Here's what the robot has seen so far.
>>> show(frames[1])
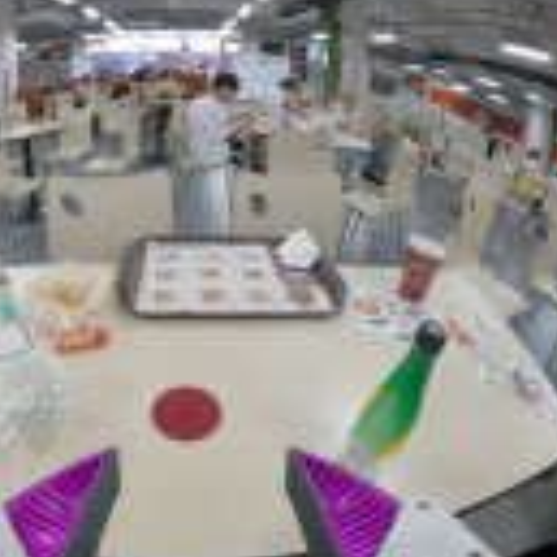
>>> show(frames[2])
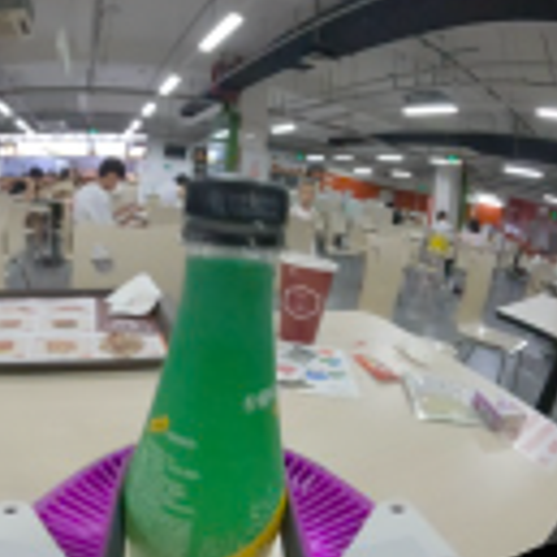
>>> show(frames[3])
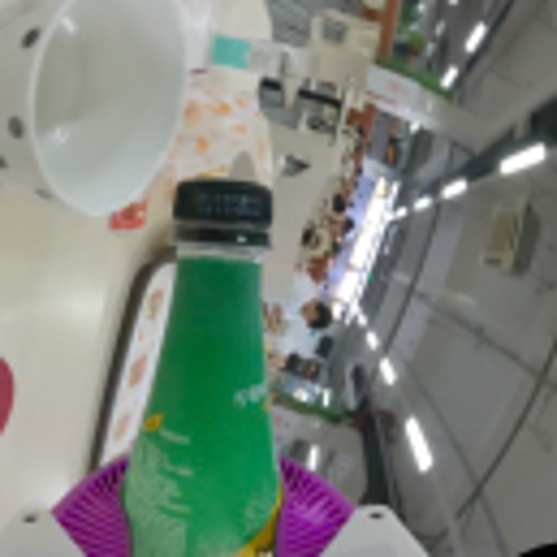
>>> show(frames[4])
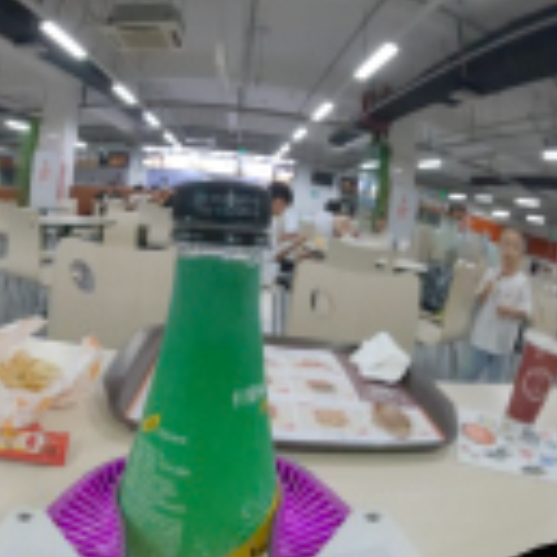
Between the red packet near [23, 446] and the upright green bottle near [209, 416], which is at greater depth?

The red packet.

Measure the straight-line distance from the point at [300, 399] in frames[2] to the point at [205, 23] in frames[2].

5055 mm.

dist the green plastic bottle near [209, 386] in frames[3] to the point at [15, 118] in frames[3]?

85 mm.

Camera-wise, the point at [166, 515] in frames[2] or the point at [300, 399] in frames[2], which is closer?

The point at [166, 515] in frames[2].

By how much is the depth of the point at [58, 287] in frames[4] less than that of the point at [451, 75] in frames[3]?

4994 mm.

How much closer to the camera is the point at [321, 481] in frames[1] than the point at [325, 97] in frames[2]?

6220 mm.

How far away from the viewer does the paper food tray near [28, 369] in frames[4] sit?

328 mm.

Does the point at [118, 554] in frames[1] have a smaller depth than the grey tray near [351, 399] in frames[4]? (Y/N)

Y.

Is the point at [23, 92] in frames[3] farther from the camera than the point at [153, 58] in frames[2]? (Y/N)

N.

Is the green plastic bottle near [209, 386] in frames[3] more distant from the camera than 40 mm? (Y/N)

Y.

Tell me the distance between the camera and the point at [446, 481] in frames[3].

3630 mm.

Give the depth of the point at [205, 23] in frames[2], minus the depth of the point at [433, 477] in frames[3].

963 mm.

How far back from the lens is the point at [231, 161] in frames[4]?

7170 mm.

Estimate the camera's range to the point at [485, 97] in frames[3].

5036 mm.

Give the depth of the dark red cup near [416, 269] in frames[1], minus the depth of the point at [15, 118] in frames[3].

662 mm.

